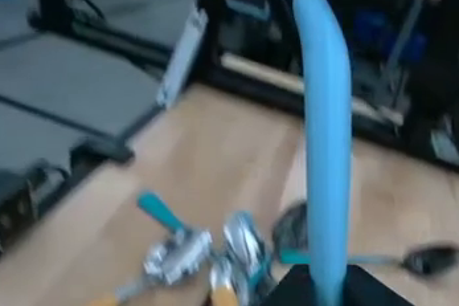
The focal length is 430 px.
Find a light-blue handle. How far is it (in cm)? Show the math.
Position in the image: (322, 35)
Opposite edges: (308, 153), (350, 151)
Apparent size = √((350 − 308)² + (153 − 151)²) = 42 px
Actual size ≈ 1.1 cm
Depth = focal length × actual size ÷ apparent size = 430 × 1.1 ÷ 42 = 11.3 cm
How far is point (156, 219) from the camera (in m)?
0.39
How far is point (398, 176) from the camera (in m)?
0.61
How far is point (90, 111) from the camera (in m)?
2.12
